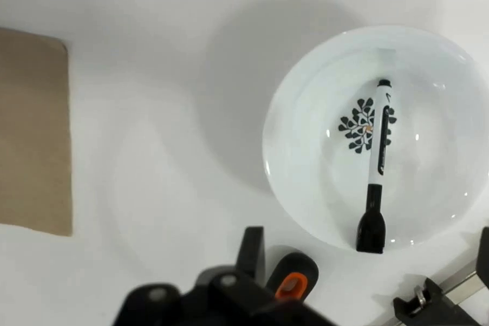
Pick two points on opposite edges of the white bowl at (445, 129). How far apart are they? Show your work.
True size ~ 15.3 cm
Edges: (274, 193), (484, 82)
Size in pixels = sqrt((484 - 274)**2 + (193 - 82)**2) = 238 px
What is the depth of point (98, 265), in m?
0.360
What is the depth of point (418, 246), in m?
0.351
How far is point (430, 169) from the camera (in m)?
0.312
